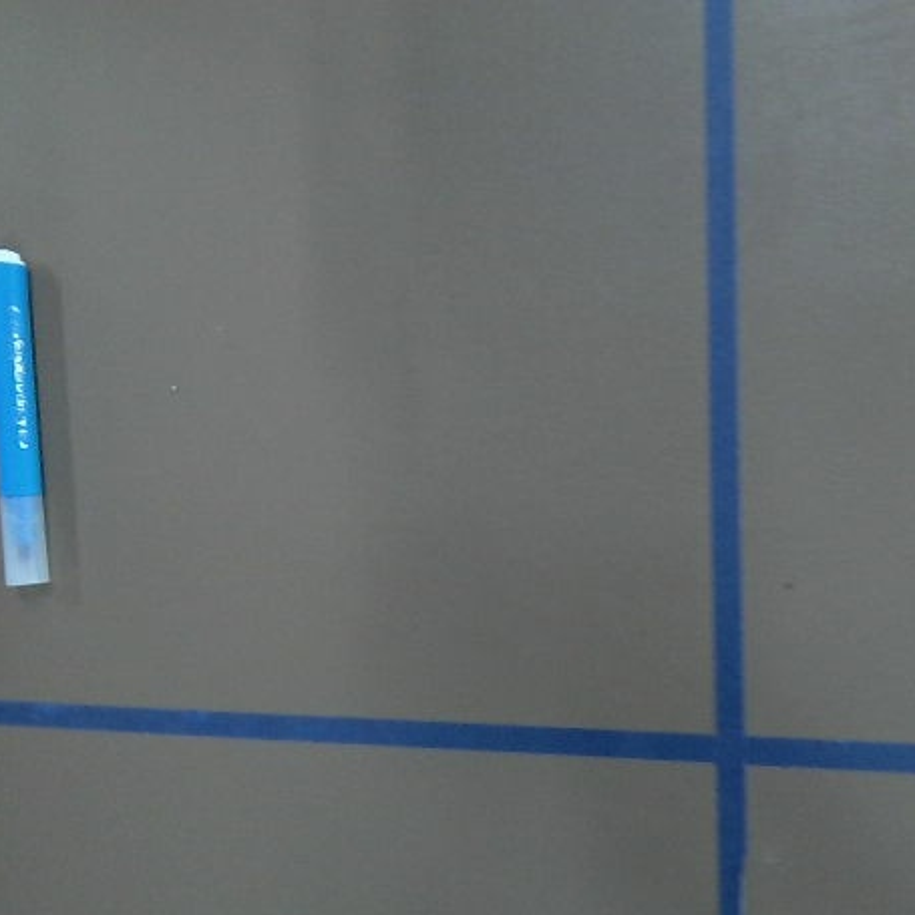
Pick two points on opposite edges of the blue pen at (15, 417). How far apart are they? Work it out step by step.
Real size ≈ 13.5 cm
Endpoints: (3, 249), (27, 584)
Size in pixels = √((27 - 3)² + (584 - 249)²) = 336 px
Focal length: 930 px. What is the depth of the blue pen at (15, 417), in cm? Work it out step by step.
Distance = focal length · real size / size in pixels = 930 · 13.5 / 336 = 37.4 cm
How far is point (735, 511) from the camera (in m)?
0.328
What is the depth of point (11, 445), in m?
0.368
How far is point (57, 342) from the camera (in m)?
0.377
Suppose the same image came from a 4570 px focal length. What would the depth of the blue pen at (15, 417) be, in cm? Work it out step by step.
Distance = focal length · real size / size in pixels = 4570 · 13.5 / 336 = 183.6 cm
